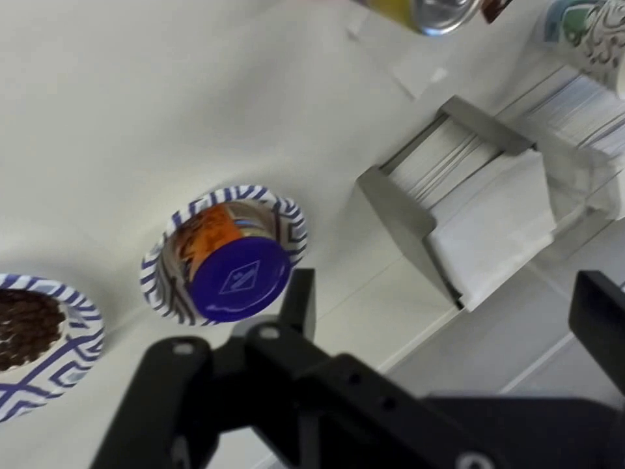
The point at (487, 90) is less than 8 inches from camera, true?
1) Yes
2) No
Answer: 2) No
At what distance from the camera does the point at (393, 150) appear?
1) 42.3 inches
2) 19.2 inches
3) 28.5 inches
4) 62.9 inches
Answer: 2) 19.2 inches
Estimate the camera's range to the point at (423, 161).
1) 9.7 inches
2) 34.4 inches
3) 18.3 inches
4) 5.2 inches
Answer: 3) 18.3 inches
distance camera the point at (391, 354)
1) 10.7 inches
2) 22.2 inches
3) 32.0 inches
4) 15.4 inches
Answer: 2) 22.2 inches
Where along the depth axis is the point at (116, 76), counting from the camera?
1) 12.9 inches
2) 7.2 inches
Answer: 1) 12.9 inches
